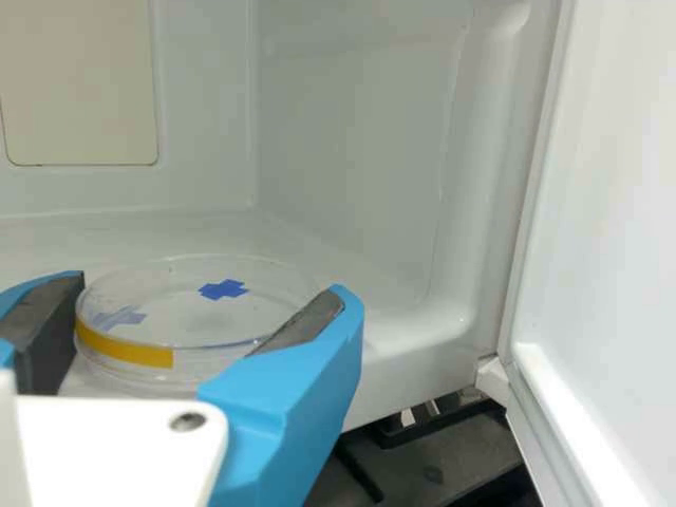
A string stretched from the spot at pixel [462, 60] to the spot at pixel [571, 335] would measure 0.128 m.
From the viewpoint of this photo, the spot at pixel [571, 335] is 0.157 m away.
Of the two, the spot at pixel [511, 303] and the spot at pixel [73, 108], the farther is the spot at pixel [73, 108].
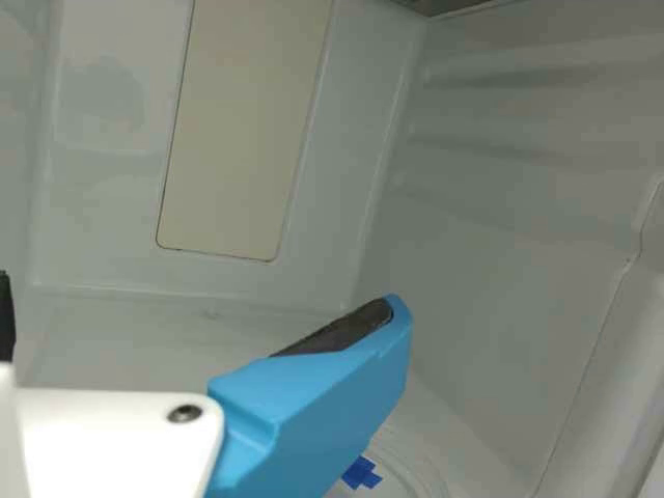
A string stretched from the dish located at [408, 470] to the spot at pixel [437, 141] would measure 0.237 m.
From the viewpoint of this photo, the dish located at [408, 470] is 0.250 m away.
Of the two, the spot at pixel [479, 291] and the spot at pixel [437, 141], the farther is the spot at pixel [437, 141].
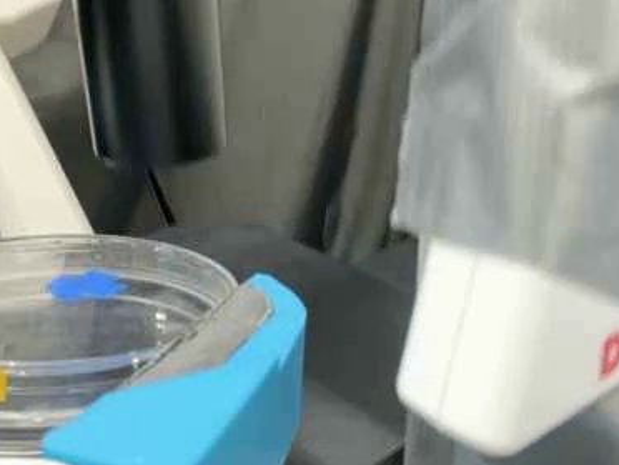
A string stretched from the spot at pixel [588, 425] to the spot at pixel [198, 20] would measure 0.163 m.
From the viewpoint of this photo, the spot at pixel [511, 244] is 0.094 m away.
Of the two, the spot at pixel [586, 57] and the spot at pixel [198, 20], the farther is the spot at pixel [198, 20].
